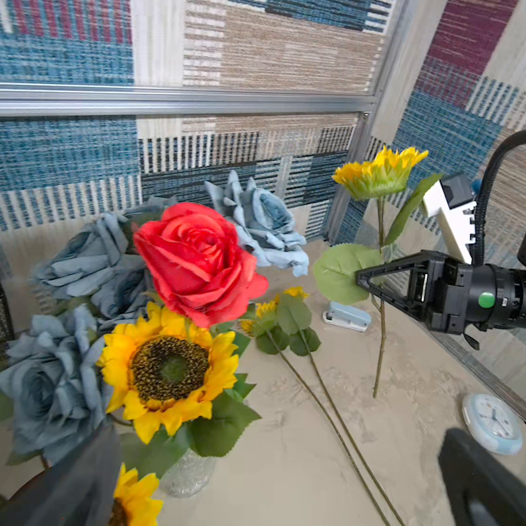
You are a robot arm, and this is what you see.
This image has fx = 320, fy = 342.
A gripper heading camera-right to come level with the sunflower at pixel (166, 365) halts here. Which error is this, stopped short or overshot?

Overshot

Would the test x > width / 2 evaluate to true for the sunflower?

No

